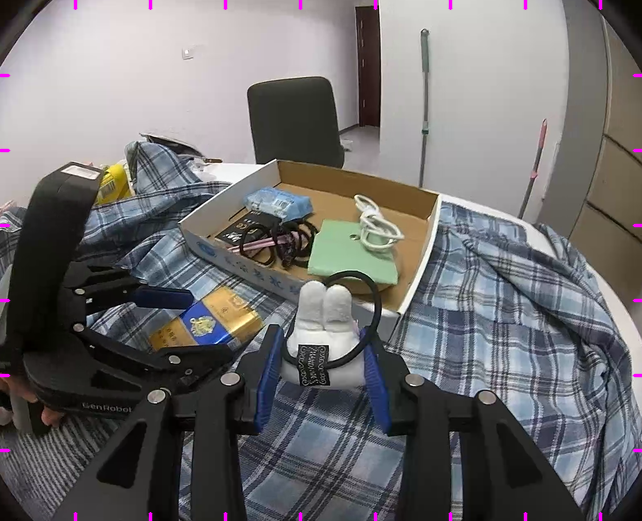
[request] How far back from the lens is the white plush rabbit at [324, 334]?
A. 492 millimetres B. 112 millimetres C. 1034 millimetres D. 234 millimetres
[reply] B
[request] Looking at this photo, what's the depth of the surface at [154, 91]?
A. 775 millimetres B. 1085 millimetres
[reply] B
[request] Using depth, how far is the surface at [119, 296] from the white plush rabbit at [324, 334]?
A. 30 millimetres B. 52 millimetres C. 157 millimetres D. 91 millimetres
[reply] C
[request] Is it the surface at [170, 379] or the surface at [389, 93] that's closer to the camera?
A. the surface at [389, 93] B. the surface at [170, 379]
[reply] B
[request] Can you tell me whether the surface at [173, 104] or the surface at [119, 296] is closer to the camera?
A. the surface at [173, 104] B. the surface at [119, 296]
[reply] B
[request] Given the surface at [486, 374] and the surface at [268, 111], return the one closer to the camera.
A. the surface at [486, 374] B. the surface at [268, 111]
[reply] A
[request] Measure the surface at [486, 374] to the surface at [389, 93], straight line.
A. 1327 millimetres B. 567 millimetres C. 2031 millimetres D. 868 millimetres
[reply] A
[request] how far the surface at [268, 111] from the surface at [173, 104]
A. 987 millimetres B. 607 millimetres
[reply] A
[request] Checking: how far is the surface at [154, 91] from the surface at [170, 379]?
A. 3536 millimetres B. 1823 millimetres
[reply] B
